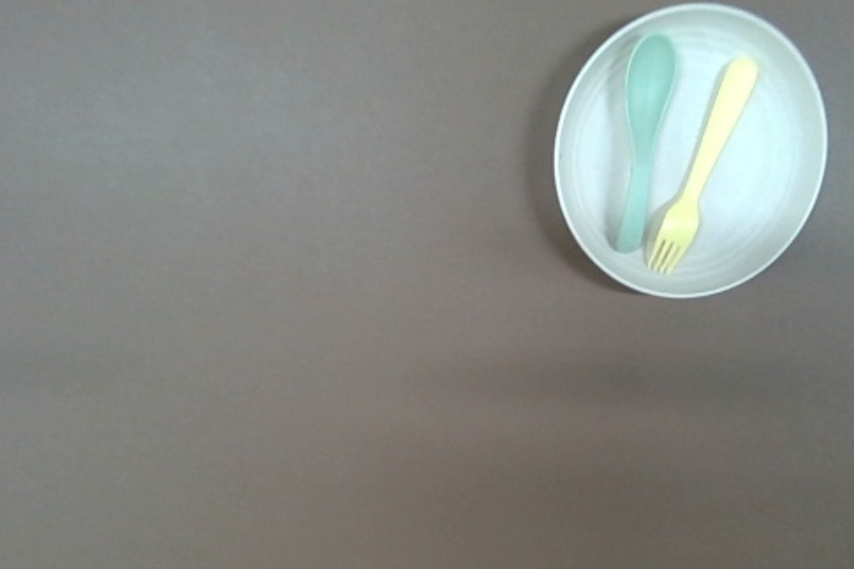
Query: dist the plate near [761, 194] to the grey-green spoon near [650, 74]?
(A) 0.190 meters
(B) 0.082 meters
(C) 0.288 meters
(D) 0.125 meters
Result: D
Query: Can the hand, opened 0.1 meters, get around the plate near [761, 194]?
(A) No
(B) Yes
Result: A
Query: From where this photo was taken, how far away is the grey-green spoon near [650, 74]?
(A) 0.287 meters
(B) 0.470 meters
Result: B
